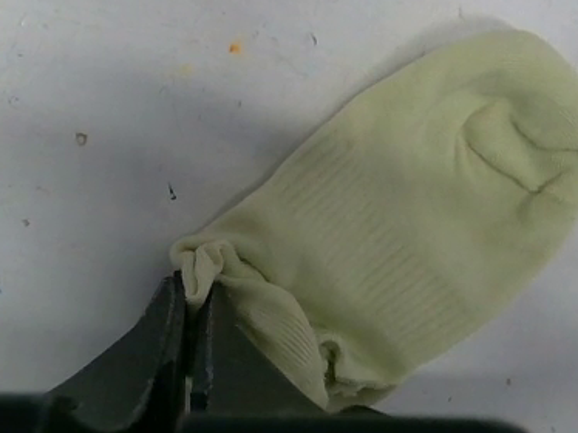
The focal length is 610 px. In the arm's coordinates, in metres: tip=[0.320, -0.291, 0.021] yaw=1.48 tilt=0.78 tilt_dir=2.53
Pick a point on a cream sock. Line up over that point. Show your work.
Cream sock: pixel (408, 218)
Where the gripper would land: (183, 281)
Gap right in the picture ≈ 0.062 m
Gap up in the picture ≈ 0.014 m
Picture right, in the arm's axes = (cos(yaw), sin(yaw)) = (cos(1.48), sin(1.48)) = (0.091, 0.996)
Picture up, in the arm's axes = (-sin(yaw), cos(yaw)) = (-0.996, 0.091)
Move = gap right × picture right + gap up × picture up = 0.062 × (0.091, 0.996) + 0.014 × (-0.996, 0.091) = (-0.008, 0.063) m
New position = tip + move = (0.320, -0.291) + (-0.008, 0.063) = (0.312, -0.228) m
Length of the move = √((-0.008)² + 0.063²) = 0.064 m
Already lined up (within 0.02 m)? 0.064 ≥ 0.02, so no
